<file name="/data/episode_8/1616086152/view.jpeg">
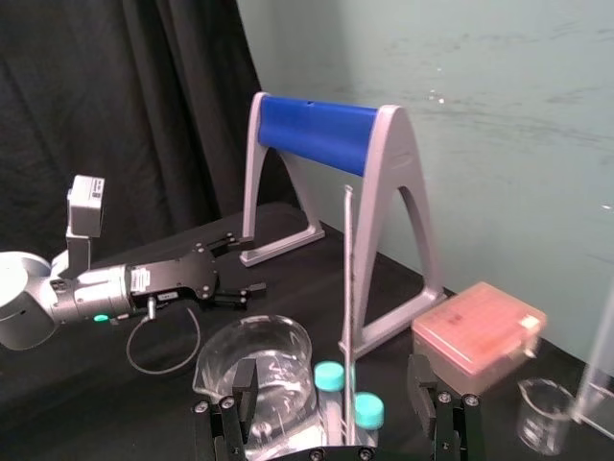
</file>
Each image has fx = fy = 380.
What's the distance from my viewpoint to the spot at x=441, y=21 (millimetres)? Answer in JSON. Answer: {"estimate_mm": 691}
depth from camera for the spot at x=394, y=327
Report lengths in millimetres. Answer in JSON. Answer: {"estimate_mm": 466}
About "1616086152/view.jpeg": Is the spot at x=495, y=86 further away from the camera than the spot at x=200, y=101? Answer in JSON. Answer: {"estimate": false}
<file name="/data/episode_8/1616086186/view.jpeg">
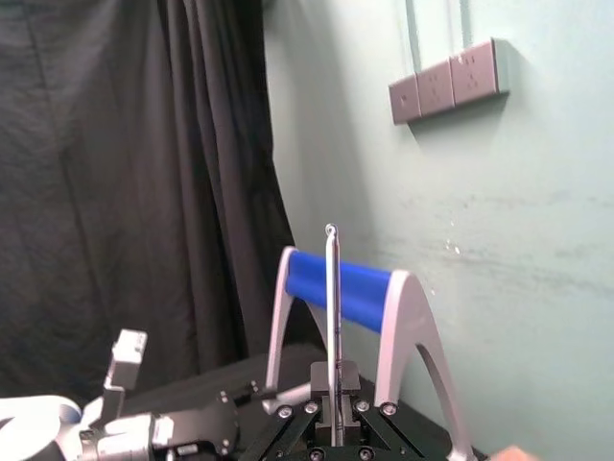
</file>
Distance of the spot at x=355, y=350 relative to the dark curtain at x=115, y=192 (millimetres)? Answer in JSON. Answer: {"estimate_mm": 952}
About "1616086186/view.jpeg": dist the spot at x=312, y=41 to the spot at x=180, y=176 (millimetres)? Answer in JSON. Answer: {"estimate_mm": 569}
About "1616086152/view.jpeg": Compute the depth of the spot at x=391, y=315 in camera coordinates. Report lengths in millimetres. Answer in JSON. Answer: {"estimate_mm": 482}
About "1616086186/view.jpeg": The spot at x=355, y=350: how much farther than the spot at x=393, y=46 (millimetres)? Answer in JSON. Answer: {"estimate_mm": 464}
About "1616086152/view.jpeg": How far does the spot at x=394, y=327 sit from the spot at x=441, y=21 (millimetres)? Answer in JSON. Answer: {"estimate_mm": 572}
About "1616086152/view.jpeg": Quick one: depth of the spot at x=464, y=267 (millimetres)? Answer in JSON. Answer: {"estimate_mm": 852}
